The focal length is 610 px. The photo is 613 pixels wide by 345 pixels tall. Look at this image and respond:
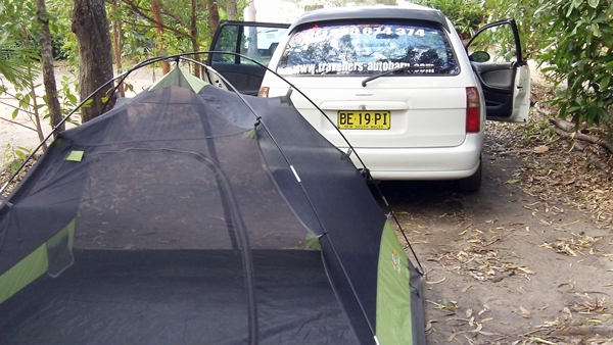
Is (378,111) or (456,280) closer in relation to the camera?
(456,280)

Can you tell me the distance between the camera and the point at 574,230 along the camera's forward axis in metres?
4.70

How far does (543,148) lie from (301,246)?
5200 millimetres

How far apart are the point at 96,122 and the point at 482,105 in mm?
3017

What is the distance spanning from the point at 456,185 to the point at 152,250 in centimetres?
318

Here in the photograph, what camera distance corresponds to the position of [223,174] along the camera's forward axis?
9.56 ft

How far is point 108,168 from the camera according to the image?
10.0 ft

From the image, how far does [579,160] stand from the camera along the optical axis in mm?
6316

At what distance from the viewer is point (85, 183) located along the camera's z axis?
10.1 ft

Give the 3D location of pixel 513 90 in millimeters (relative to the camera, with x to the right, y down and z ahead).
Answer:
(2143, -852, 6270)

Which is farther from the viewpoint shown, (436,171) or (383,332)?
(436,171)

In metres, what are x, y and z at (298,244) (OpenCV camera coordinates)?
(-0.04, 0.34, 2.89)

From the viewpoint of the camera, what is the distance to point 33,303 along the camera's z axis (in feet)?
10.4

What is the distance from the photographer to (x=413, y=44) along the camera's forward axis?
16.3 feet

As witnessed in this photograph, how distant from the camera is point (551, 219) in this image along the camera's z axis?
4.94 m

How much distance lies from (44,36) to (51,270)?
3676mm

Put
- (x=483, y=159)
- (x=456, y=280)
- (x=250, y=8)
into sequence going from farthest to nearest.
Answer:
(x=250, y=8), (x=483, y=159), (x=456, y=280)

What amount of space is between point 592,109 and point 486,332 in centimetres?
298

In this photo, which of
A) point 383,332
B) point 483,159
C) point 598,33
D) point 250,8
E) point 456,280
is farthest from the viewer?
point 250,8

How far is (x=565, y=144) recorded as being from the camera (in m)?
7.14

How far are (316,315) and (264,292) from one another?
0.91ft

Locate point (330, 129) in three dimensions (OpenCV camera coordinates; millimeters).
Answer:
(189, -342, 4766)
